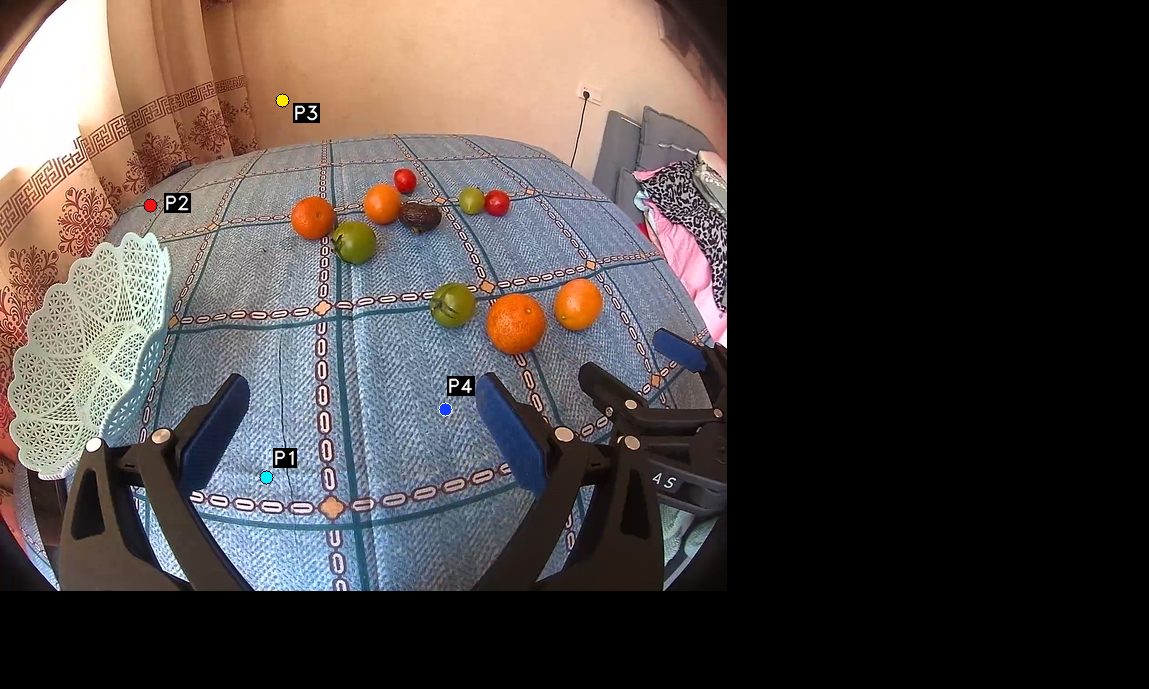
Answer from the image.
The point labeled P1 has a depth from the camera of 12 cm.
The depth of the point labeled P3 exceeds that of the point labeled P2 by 50 cm.
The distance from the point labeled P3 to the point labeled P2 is 79 cm.
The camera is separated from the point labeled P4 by 14 cm.
